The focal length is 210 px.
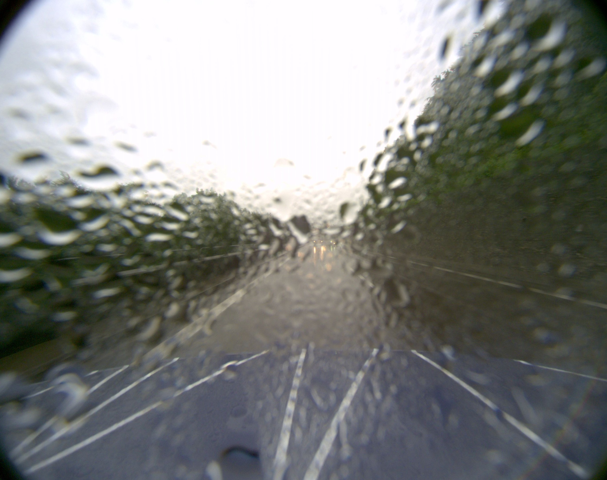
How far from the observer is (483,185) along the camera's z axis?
10.6 m

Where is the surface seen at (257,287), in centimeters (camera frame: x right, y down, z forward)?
(-166, 160, 758)

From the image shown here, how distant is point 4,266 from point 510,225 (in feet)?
100

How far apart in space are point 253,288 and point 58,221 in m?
18.7

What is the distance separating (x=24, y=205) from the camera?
16.8 meters

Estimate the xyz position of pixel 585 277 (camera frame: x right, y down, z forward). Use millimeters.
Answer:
(7633, 959, 5801)

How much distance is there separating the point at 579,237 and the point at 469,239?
14.3ft

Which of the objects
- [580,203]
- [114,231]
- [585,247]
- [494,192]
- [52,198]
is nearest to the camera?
[585,247]

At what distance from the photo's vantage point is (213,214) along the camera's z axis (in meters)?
29.9

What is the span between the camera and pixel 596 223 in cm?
590

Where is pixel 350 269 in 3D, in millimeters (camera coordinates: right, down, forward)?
(2369, 1423, 11110)

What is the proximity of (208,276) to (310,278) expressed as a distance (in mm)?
3870

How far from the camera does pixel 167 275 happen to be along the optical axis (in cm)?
544

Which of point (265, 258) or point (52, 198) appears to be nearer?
point (265, 258)

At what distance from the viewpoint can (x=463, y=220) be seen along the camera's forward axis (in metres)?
11.3

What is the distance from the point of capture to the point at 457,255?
1102cm

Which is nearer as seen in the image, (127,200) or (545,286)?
(545,286)

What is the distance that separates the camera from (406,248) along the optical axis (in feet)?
56.2

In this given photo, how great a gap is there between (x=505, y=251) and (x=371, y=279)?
538 centimetres

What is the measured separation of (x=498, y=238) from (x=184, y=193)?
1378 inches

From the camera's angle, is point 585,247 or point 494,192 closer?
point 585,247

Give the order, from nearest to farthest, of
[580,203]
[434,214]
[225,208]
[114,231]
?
[580,203], [434,214], [114,231], [225,208]

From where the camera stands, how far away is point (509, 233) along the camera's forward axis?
8.42 m
